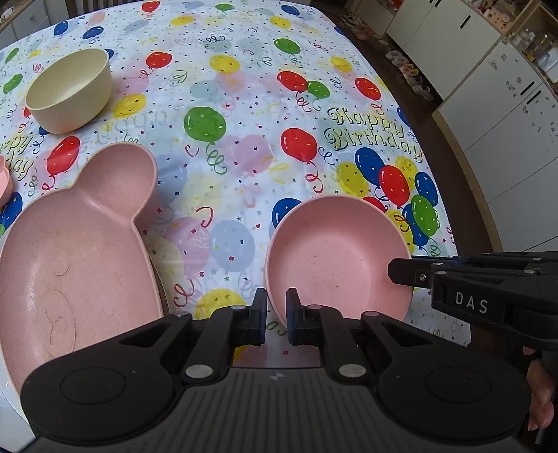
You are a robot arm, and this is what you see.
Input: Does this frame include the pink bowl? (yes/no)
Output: Yes.
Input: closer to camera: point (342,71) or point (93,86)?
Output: Point (93,86).
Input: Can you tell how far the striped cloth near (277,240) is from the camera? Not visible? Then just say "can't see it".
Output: can't see it
